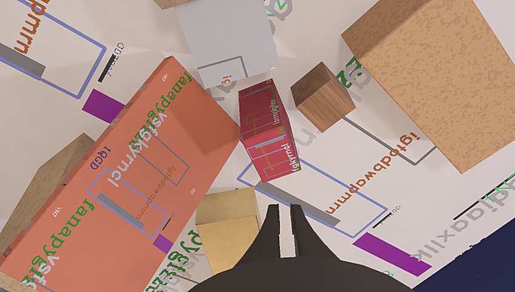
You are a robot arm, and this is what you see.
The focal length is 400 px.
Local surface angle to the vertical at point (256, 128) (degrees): 0
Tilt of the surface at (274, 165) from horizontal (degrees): 0
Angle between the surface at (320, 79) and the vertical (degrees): 0
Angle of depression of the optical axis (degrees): 54
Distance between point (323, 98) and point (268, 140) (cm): 5
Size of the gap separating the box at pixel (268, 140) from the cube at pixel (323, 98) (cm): 1
